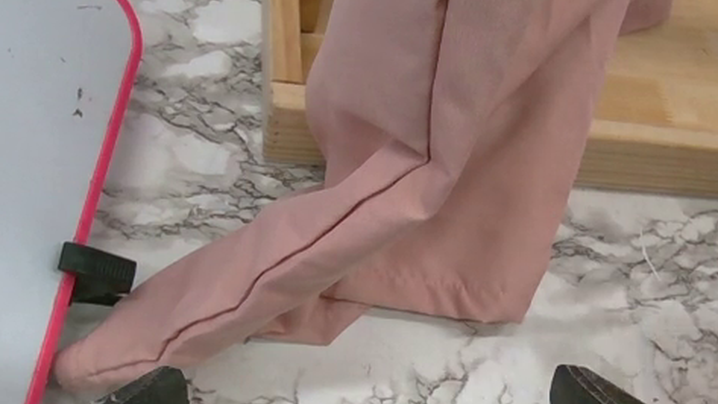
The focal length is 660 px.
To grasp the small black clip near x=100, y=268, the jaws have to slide left.
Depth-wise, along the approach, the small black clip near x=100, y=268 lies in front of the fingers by 11.2cm.
